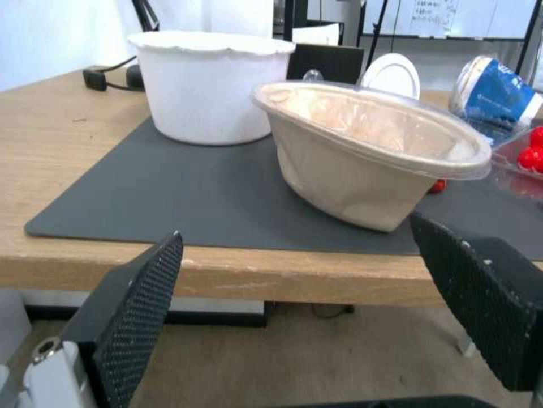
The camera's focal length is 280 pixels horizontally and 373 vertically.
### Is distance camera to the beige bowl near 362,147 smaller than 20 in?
Yes.

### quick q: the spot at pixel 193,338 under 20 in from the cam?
No.

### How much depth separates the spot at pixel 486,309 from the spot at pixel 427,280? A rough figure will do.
5 in.

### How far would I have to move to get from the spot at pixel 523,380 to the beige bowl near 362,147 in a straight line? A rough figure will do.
5 in.

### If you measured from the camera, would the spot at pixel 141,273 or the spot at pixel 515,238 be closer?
The spot at pixel 141,273.

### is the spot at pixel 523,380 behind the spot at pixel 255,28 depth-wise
No.

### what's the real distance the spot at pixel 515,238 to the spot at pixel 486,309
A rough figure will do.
9 in.

